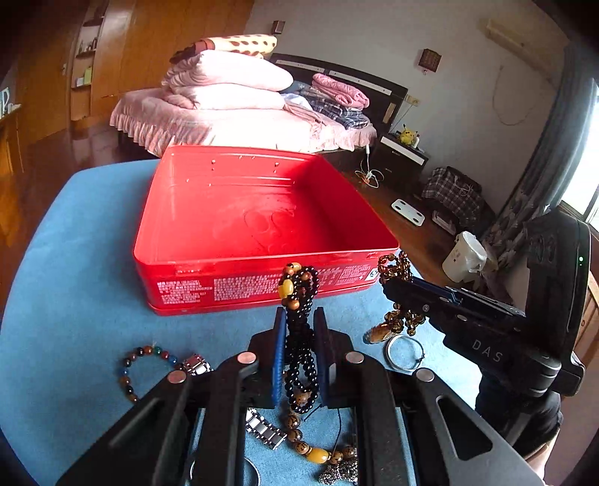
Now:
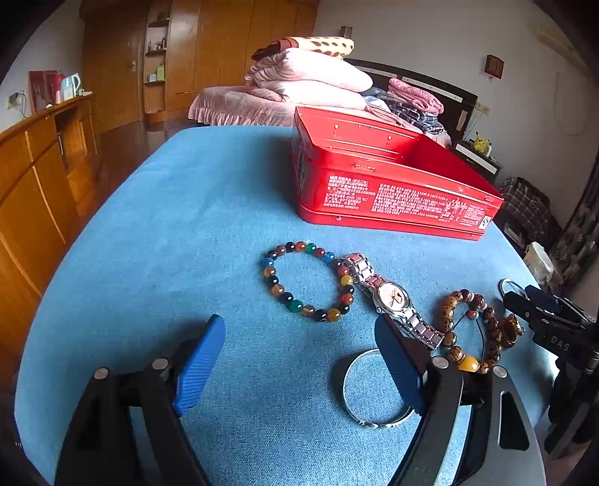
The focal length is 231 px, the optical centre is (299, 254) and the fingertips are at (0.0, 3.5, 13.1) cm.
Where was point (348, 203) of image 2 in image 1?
[187, 299]
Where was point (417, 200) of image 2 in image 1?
[266, 282]
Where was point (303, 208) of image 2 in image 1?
[150, 303]
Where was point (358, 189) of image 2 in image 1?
[191, 287]
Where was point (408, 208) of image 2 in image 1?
[258, 290]
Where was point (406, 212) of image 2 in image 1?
[256, 293]
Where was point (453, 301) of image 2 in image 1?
[302, 397]
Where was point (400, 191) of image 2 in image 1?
[241, 280]
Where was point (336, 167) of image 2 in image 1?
[159, 275]
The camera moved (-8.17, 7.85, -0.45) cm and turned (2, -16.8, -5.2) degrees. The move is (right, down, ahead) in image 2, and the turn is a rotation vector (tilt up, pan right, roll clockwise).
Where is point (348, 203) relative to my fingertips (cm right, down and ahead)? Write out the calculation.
Match in image 1: (187, 299)
Lens distortion: large, but it mostly cancels out here
With the camera's turn undone = (187, 299) rotated by (-2, 16.8, 5.2) degrees = (258, 296)
Shift in y = 296 - 203 = 93 px
Pixels from centre = 296 - 254 = 42 px
Depth = (focal length × move down - pixels from centre × move ahead) / shift = (231 × 7.85 - 42 × (-0.45)) / 93 = (1813.35 - (-18.9)) / 93 = 1832.25 / 93 = 19.7 cm
Right of the camera ≈ 4.3 cm
Down from the camera ≈ -4.5 cm
From the fingertips = (right, down, depth) - fingertips = (4.3, -4.5, 19.7) - (0.0, 3.5, 13.1) = (4.3, -8.0, 6.6) cm
Between the fingers? no
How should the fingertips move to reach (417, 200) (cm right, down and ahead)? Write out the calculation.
Match in image 1: (266, 282)
Lens distortion: too large to triangulate
Depth by eye ≈ 18.7 cm
Right of the camera ≈ 10.7 cm
Down from the camera ≈ -5.0 cm
From the fingertips = (right, down, depth) - fingertips = (10.7, -5.0, 18.7) - (0.0, 3.5, 13.1) = (10.7, -8.5, 5.6) cm
Between the fingers? no
